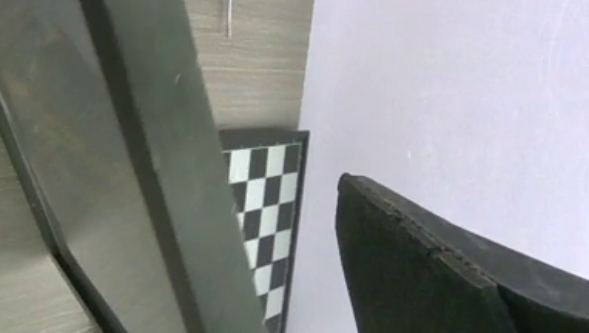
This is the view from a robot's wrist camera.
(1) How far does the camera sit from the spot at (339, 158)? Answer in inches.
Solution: 34.4 inches
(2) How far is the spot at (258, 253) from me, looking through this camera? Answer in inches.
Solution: 31.4 inches
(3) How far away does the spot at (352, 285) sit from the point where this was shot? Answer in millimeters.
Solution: 144 millimeters
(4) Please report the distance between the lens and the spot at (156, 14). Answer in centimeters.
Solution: 15.7 centimeters
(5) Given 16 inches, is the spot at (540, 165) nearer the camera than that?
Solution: no
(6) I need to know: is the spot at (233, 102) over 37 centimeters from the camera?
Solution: yes
